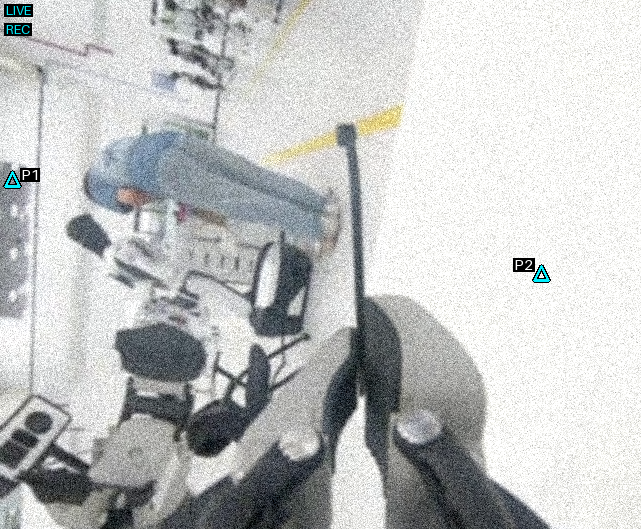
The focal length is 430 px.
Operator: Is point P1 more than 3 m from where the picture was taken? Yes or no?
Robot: yes
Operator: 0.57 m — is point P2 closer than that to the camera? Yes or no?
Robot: yes
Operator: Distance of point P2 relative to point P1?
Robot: 7.56 m
